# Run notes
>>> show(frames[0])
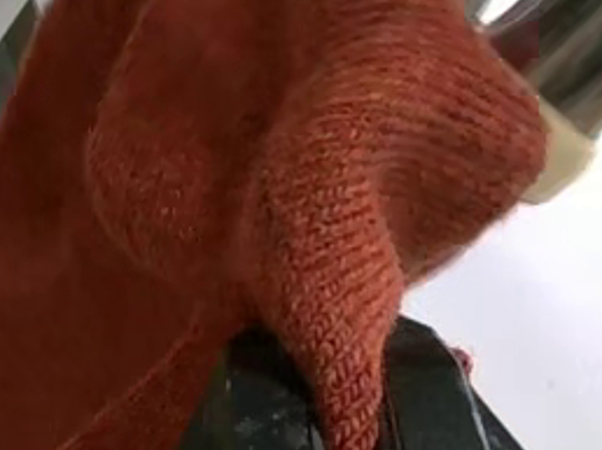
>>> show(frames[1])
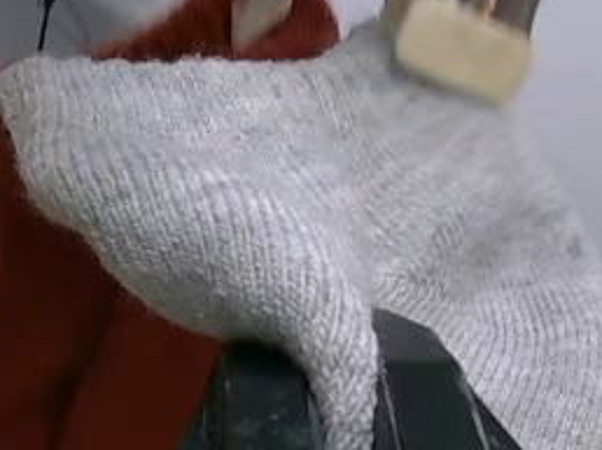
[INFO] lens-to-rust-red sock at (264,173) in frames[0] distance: 8.5 centimeters
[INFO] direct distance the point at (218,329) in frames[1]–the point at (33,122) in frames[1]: 3.7 centimeters
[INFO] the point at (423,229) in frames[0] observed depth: 8.9 centimeters
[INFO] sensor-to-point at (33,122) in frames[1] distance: 10.2 centimeters
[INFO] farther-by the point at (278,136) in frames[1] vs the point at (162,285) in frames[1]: 3.0 centimeters
